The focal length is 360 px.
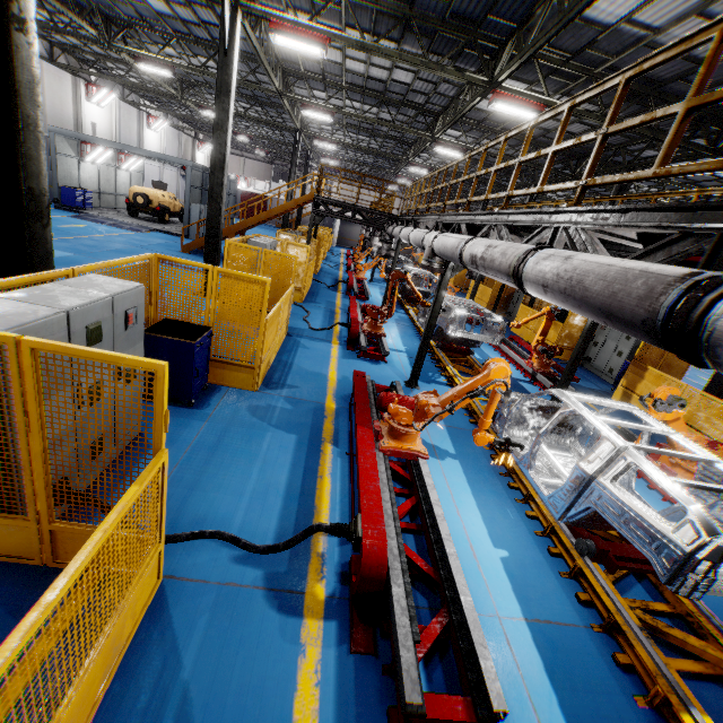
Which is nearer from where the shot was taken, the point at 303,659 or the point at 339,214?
the point at 303,659

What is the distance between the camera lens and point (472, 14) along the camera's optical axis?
9562 millimetres

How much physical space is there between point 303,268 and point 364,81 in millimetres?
9074

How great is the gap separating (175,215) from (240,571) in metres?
31.1

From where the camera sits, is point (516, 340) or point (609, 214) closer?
point (609, 214)

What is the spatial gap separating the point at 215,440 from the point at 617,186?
18319 millimetres

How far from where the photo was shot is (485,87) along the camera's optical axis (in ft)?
35.6

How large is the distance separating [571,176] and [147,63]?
20869 mm

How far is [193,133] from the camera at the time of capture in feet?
140

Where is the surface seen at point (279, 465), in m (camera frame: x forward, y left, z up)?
(5.31, 1.20, -1.53)

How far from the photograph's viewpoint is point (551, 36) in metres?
7.68

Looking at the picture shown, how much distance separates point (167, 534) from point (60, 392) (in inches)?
69.9

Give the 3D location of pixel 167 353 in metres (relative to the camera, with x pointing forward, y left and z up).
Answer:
(5.73, 3.07, 0.13)

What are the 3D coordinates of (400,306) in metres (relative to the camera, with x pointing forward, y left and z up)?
(18.64, -2.01, 2.83)

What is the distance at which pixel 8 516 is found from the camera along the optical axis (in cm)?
313

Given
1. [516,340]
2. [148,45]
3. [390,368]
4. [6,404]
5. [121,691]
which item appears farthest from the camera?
[148,45]

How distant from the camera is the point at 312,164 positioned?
163 ft

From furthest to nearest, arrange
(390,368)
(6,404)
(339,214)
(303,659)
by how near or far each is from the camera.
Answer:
(339,214), (390,368), (303,659), (6,404)

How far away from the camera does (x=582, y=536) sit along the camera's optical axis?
4852 millimetres

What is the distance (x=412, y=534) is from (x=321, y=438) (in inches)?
87.5

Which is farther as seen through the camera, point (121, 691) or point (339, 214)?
point (339, 214)

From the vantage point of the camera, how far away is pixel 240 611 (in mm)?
3342

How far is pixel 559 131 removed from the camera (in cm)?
465
